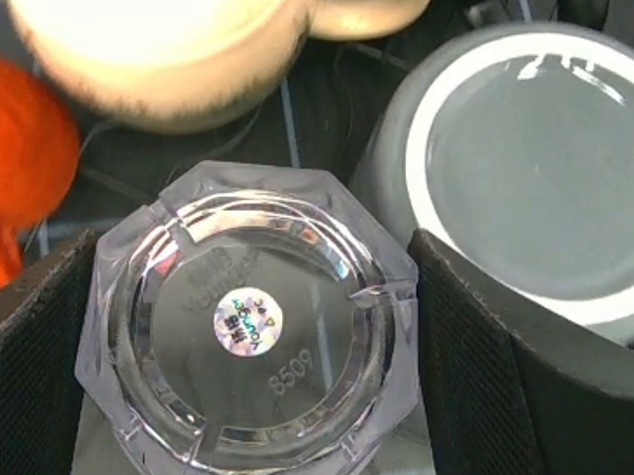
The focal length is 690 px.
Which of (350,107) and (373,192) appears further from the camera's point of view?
(350,107)

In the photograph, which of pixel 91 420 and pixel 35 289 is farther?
pixel 91 420

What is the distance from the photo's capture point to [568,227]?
163mm

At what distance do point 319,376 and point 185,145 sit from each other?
0.166 meters

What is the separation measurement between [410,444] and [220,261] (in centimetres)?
15.4

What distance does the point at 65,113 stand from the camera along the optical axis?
0.236m

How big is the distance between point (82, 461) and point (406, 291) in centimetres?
17.1

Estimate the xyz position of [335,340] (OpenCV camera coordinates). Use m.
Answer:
(0.003, 0.019, 0.133)

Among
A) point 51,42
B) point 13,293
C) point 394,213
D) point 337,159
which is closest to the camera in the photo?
point 13,293

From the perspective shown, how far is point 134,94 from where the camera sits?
19.6 centimetres

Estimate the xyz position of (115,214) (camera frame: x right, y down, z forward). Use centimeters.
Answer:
(-8.0, -0.9, 26.8)

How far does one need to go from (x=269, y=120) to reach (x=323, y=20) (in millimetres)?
53

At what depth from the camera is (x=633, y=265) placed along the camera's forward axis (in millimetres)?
161

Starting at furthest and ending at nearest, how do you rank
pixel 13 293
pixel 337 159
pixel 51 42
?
pixel 337 159
pixel 51 42
pixel 13 293

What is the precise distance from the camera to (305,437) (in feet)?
0.422

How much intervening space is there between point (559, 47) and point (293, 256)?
0.089m

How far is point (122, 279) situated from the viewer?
0.430 ft

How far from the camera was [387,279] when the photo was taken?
137 mm

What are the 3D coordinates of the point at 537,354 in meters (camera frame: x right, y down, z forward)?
(0.028, 0.015, 0.090)

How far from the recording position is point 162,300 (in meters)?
0.131

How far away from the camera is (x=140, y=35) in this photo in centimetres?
18.1

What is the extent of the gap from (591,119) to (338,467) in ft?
0.333

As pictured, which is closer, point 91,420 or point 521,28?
point 521,28
